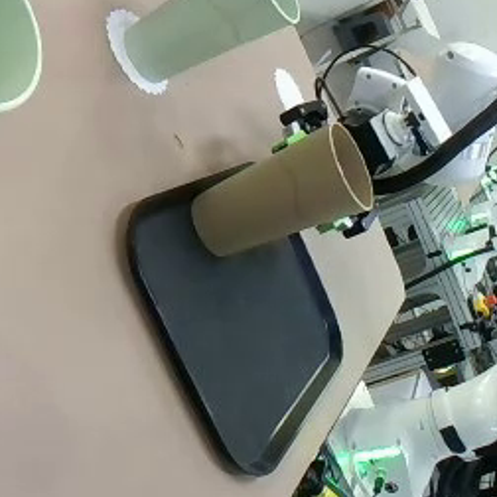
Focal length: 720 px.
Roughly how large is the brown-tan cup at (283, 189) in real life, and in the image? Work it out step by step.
Real size ≈ 16.4 cm
Endpoints: (194, 219), (363, 163)
Apparent size = √((363 − 194)² + (219 − 163)²) = 178 px
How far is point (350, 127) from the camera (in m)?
0.761
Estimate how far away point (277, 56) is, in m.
1.026
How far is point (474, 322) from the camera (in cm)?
260.4
